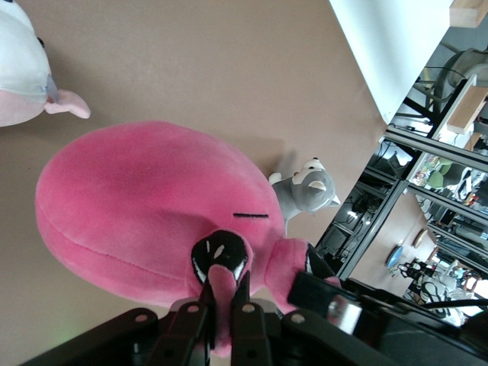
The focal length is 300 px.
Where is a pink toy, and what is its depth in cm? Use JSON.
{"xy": [151, 209], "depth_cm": 19.3}
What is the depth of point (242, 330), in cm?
10.1
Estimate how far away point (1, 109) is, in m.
0.24
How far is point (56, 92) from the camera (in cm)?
27.5
